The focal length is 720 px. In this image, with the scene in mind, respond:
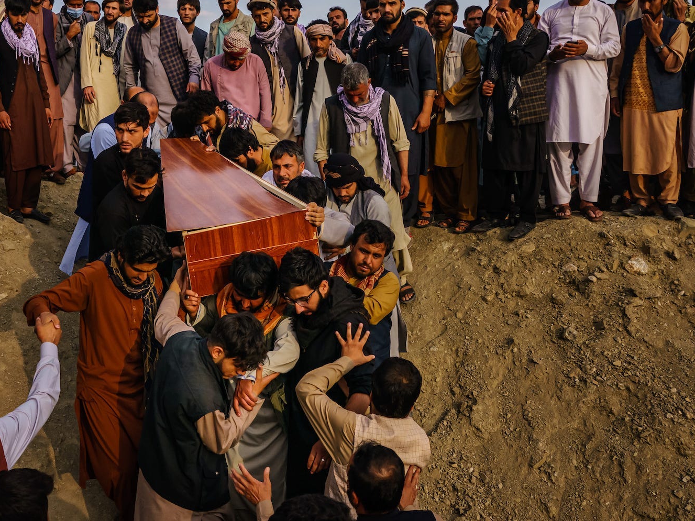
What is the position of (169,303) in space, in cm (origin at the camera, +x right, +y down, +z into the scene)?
(-78, 19, 307)

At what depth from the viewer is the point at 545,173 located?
18.6ft

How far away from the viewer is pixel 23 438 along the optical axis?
2.38 m

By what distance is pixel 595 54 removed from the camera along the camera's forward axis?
5416mm

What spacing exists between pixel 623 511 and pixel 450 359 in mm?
1406

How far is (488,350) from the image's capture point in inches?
194

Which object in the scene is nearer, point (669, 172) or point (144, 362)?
point (144, 362)

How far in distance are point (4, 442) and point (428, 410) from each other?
2.95m

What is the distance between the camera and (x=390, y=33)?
18.4 ft

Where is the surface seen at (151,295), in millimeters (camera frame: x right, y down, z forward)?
(-904, 159, 3223)

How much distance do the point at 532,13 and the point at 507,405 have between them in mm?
3233

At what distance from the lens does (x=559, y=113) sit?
5.45m

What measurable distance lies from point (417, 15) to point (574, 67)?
176 centimetres

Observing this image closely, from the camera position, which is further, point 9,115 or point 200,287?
point 9,115

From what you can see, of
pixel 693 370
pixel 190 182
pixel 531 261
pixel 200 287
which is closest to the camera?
pixel 200 287

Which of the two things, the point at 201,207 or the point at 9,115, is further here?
the point at 9,115

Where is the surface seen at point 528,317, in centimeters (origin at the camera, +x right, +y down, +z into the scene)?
(118, 38, 506)

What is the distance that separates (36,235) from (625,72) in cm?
464

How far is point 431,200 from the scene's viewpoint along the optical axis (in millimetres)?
6107

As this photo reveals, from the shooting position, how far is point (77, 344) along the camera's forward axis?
4643mm

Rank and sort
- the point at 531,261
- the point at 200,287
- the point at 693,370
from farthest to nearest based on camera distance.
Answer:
the point at 531,261 → the point at 693,370 → the point at 200,287

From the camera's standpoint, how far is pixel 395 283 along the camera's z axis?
3.58 meters

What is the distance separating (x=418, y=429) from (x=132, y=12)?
20.6 ft
